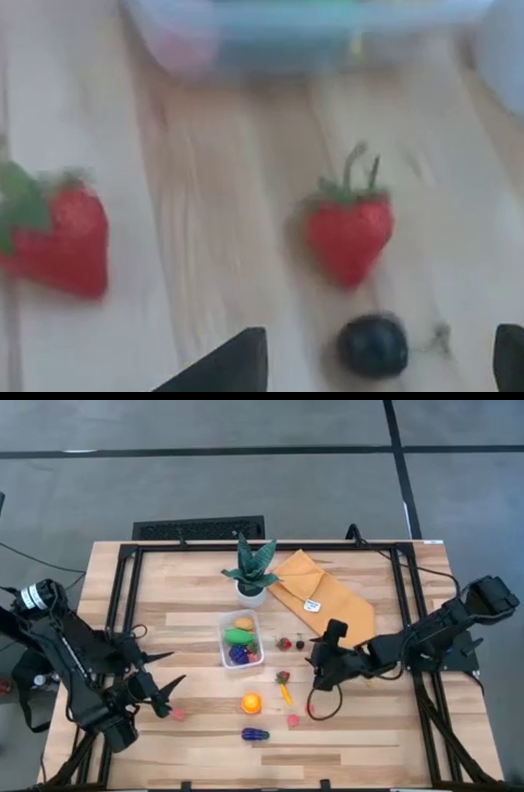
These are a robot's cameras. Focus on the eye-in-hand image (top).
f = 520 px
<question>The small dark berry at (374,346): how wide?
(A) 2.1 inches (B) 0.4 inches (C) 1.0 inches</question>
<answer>C</answer>
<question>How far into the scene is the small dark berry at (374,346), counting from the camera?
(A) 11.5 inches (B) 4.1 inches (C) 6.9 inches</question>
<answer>C</answer>
